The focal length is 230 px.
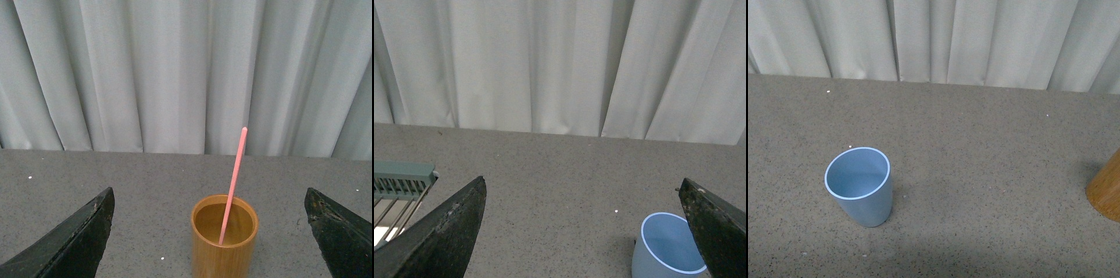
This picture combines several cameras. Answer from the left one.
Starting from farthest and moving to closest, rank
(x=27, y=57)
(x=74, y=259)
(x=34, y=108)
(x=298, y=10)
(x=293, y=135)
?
(x=293, y=135) > (x=34, y=108) > (x=27, y=57) > (x=298, y=10) > (x=74, y=259)

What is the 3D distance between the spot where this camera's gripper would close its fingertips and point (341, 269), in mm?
55

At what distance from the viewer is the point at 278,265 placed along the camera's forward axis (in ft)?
1.192

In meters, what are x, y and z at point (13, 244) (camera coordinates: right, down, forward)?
(-0.299, 0.178, 0.397)

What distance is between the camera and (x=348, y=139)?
0.632m

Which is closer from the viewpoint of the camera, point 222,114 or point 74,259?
point 74,259

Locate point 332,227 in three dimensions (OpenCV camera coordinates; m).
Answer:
(0.053, 0.031, 0.083)

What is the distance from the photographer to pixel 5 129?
64.4 cm

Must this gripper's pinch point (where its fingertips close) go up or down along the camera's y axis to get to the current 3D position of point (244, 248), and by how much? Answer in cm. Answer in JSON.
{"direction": "down", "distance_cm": 10.0}

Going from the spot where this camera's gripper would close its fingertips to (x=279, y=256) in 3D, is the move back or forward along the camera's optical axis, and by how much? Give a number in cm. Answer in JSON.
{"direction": "forward", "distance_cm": 27.6}

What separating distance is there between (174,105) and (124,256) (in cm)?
34.6

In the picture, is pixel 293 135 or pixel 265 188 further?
pixel 293 135

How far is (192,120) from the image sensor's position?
23.22 inches

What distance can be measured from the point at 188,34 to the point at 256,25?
5.63 inches

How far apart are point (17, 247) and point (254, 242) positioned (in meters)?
0.392

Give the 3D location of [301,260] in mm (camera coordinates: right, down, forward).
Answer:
(186, 193, 371)

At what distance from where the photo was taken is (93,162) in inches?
23.67

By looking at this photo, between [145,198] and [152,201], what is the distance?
0.019 metres

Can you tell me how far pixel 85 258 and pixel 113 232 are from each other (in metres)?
0.375

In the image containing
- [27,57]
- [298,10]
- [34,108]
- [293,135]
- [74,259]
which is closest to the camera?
[74,259]

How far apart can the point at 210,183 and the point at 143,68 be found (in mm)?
312

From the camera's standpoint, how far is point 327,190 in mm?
514

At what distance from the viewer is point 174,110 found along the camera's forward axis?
0.576 meters

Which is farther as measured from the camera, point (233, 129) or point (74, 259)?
point (233, 129)

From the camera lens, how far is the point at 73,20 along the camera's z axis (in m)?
0.499

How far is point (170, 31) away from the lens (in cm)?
48.4

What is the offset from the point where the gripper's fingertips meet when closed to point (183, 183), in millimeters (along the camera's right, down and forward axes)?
(-15, 73, 433)
